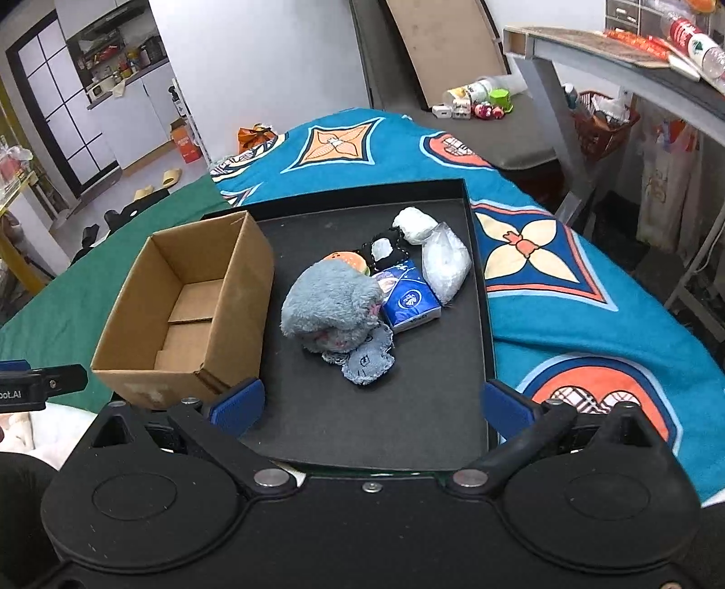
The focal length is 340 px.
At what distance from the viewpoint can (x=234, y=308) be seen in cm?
28.5

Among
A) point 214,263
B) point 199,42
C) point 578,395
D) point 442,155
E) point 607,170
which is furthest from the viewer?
point 199,42

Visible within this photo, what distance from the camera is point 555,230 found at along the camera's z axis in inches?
14.62

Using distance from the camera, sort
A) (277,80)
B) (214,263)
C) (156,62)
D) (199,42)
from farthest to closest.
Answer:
1. (156,62)
2. (277,80)
3. (199,42)
4. (214,263)

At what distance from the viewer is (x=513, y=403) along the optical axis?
0.324ft

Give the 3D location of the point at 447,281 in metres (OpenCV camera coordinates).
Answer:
(0.074, -0.017, 0.328)

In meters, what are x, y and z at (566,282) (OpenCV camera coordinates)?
(0.213, -0.018, 0.328)

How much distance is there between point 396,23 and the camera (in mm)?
628

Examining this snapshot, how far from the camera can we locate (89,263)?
1.895 feet

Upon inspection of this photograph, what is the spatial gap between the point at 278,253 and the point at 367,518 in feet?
1.38

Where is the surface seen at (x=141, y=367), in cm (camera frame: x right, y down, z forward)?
(-26.1, 7.8, 31.2)

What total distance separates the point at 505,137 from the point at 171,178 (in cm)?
189.7

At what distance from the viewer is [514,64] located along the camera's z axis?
0.76 m

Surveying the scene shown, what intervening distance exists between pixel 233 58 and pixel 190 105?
296mm

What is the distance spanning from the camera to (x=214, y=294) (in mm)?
397

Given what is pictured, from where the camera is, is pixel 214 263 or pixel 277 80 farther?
pixel 277 80

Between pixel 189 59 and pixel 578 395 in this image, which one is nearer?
pixel 578 395

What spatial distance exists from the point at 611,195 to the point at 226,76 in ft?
5.22

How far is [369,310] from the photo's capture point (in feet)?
0.94

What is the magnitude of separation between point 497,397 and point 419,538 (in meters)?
0.08

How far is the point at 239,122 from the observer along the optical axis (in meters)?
1.39

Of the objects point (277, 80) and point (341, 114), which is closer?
point (341, 114)

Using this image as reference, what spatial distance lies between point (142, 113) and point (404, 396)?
2.85 meters
